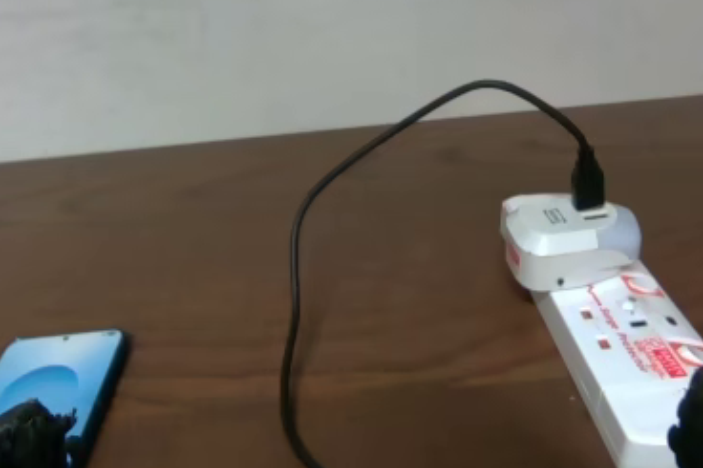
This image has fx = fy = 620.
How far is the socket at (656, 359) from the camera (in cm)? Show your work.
True span ≈ 6.6 cm
Endpoints: (583, 396), (700, 338)
Span in pixels = √((700 − 583)² + (396 − 338)²) = 131 px
Depth = focal length × true span ÷ span in pixels = 620 × 6.6 ÷ 131 = 31.2 cm
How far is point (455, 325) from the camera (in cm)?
35.9
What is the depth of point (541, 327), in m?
0.35
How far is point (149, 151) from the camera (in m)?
0.61
